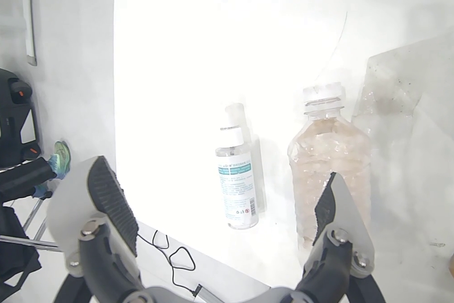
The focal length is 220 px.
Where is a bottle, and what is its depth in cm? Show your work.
Pixel: (233, 154)
Edge pixels: (218, 170), (252, 166)
Size in pixels = sqrt((252 - 218)**2 + (170 - 166)**2) = 34 px
Real size ~ 3.7 cm
Distance from the camera = focal length * real size / size in pixels = 220 * 3.7 / 34 = 23.9 cm
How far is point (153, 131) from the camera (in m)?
0.306
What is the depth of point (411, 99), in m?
0.175
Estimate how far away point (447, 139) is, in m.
0.171
